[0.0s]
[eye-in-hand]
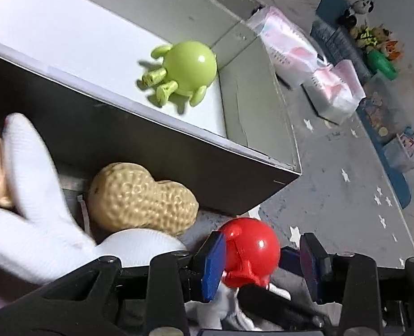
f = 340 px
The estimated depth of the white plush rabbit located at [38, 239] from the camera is 129 millimeters.
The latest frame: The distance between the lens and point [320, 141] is 487 millimeters.
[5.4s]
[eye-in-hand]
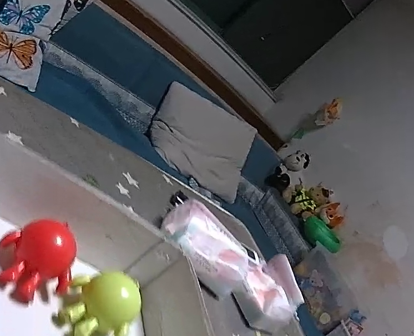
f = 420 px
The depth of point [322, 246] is 2202 millimeters.
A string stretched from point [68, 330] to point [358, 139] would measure 2662 millimeters.
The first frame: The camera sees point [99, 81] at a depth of 254 millimeters.
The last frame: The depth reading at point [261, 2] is 2908 millimeters.
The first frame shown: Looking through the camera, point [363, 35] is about 2172 millimeters away.
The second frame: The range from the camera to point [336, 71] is 3063 millimeters.
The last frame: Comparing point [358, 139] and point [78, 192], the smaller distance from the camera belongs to point [78, 192].
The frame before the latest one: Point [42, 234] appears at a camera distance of 134 millimeters.
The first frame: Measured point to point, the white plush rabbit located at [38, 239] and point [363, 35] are 2605 millimeters apart.
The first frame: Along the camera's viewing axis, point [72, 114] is 161 millimeters out.
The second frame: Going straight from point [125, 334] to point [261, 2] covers 2997 millimeters.
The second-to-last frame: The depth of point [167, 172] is 214 millimeters.
